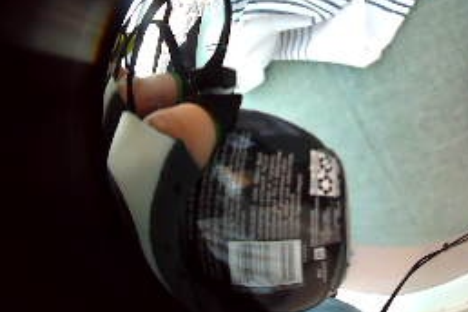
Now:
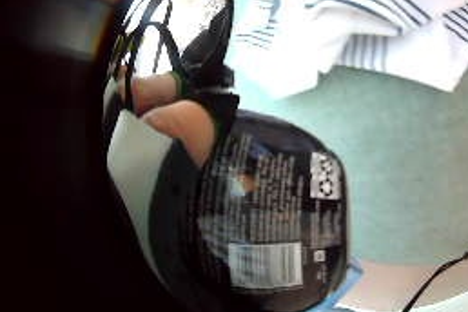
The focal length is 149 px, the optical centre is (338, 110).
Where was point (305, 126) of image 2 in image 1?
hidden
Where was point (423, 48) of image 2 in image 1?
[342, 30]
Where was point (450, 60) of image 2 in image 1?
[368, 35]
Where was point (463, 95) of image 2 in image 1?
[393, 68]
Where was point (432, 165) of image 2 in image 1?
[372, 143]
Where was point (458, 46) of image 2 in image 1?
[377, 19]
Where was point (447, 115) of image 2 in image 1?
[377, 91]
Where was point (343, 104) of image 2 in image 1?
[286, 92]
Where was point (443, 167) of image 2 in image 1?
[384, 145]
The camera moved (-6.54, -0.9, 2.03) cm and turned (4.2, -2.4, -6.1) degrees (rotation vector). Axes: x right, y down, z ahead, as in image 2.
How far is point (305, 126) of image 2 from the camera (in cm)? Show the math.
Same point in image 1: hidden, so can't triangulate
Depth ≈ 19.6 cm
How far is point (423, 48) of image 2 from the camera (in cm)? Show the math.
Same point in image 1: (342, 30)
Lens distortion: too large to triangulate
Depth ≈ 12.1 cm
